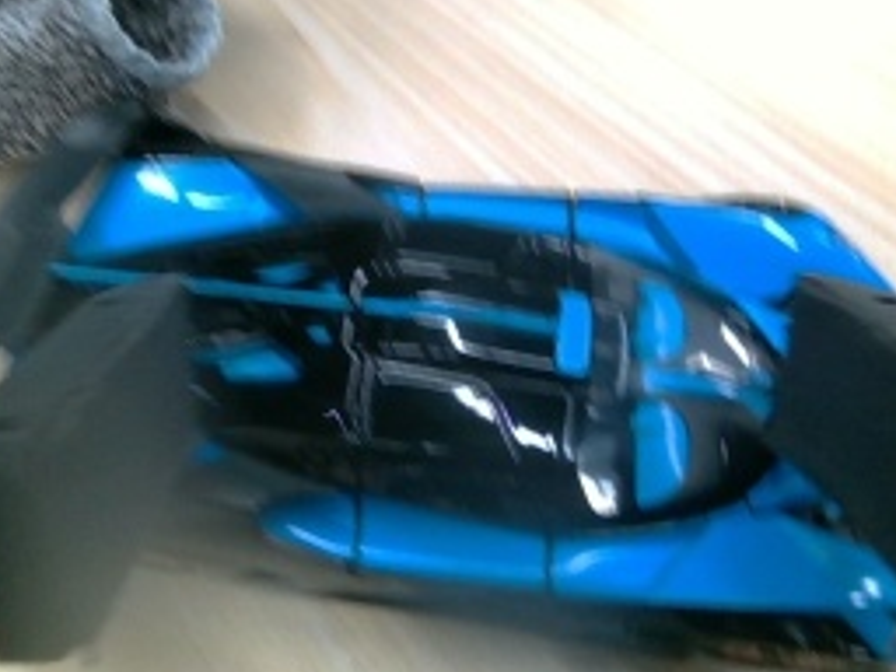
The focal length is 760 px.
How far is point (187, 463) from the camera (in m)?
0.100
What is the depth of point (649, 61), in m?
0.173
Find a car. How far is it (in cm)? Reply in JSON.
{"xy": [484, 355], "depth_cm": 10.0}
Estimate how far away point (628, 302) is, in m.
0.109
